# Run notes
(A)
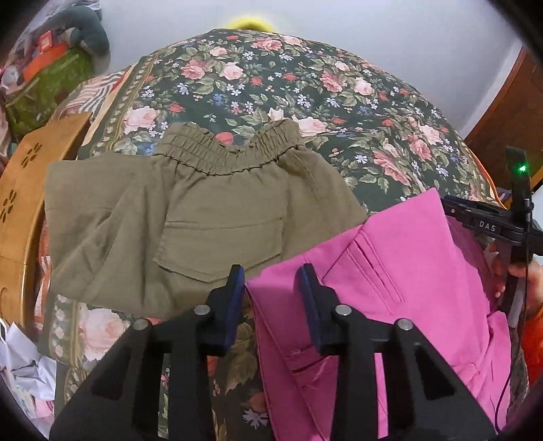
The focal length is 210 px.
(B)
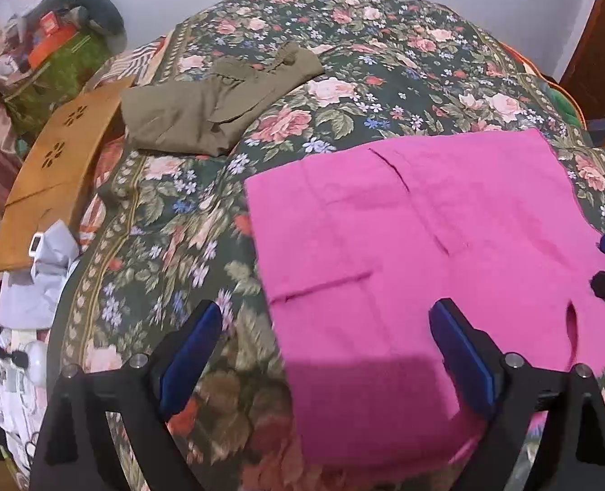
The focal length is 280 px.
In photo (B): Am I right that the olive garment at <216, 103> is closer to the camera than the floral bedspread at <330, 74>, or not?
No
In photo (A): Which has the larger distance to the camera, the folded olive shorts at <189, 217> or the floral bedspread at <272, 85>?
The floral bedspread is further.
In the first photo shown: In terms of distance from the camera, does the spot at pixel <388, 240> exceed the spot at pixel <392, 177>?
No
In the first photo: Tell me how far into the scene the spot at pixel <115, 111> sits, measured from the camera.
Maybe 22.6 cm.
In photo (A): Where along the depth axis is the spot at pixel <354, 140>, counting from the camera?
Roughly 22.7 cm from the viewpoint.
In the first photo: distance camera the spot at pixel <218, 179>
Roughly 20.8 cm from the viewpoint.
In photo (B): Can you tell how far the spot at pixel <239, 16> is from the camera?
Roughly 46.3 cm.
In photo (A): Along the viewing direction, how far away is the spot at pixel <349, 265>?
11.0 cm.
